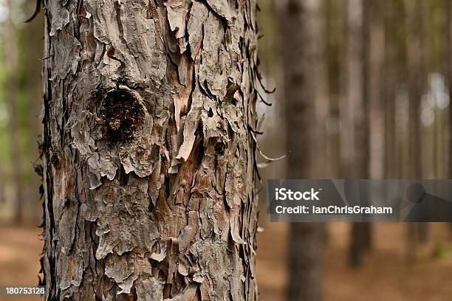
Need depth of the dark knot in bark near (121,116) from the camera. Give it in centimetres.
93.7 cm
For this image, determine the depth of the spot at pixel (131,22). Give it in centimetres.
93.9 cm
what is distance of the spot at pixel (216,237) to the camera
Give it in centimetres.
94.6 cm
